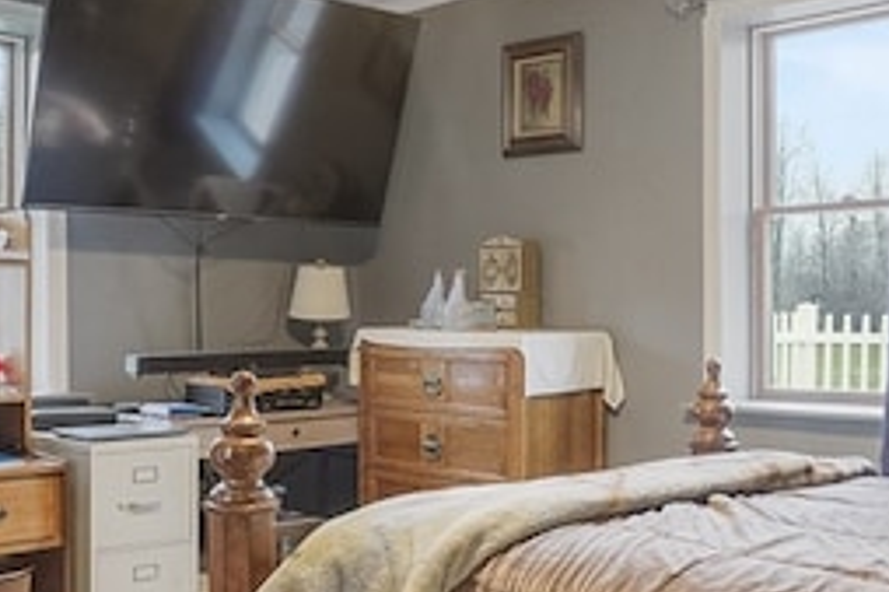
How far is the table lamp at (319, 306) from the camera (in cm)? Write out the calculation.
Opposite edges: (319, 261), (319, 350)
Actual span ≈ 36.0 cm
Span in pixels = 350 - 261 = 89 px
Focal length ≈ 1240 px
Depth = focal length × actual span / span in pixels = 1240 × 36.0 / 89 = 501.6 cm
